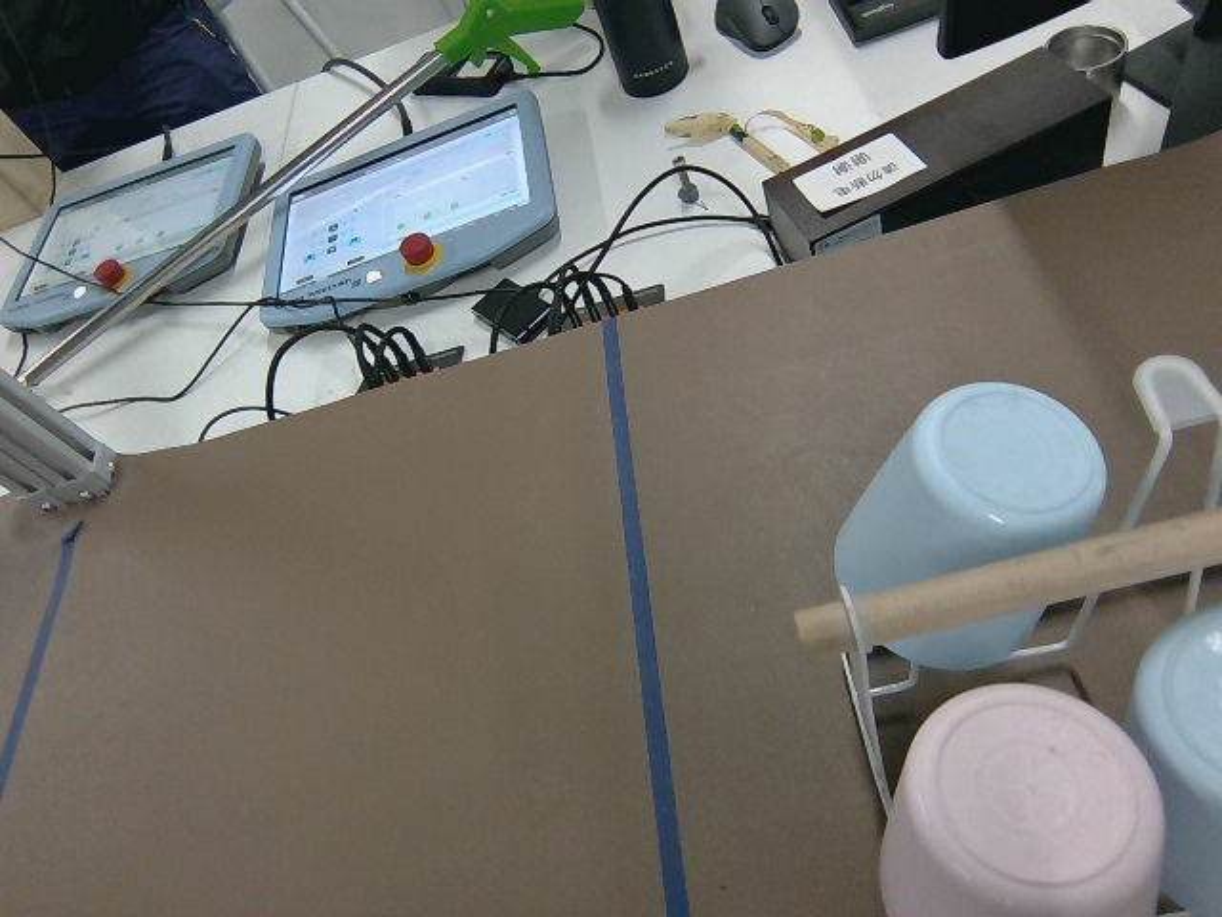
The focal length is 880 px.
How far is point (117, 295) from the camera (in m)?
0.931
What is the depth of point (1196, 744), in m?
0.205
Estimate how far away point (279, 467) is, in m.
0.591
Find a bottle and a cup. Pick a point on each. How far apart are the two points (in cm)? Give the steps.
Bottle: at (638, 27), depth ≈ 82.4 cm
Cup: at (995, 476), depth ≈ 26.1 cm
Difference across the image ≈ 41.5 cm
Depth difference = 82.4 - 26.1 = 56.3 cm
Distance = √(difference across the image² + depth difference²) = √(41.5² + 56.3²) = 69.9 cm
